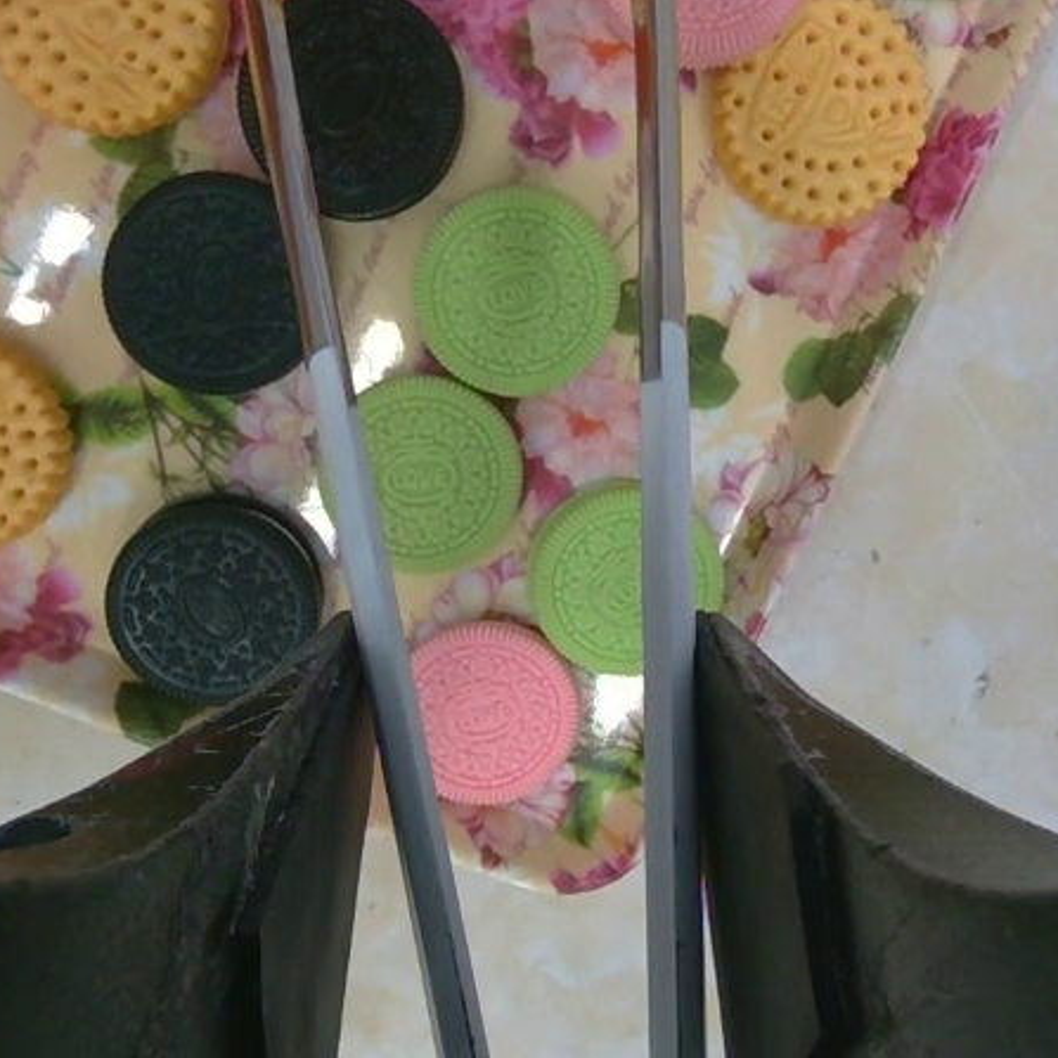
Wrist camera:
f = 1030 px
breadth of the orange cookie at 820,105: 0.05 metres
lens-to-black cookie at 200,287 distance: 0.21 metres
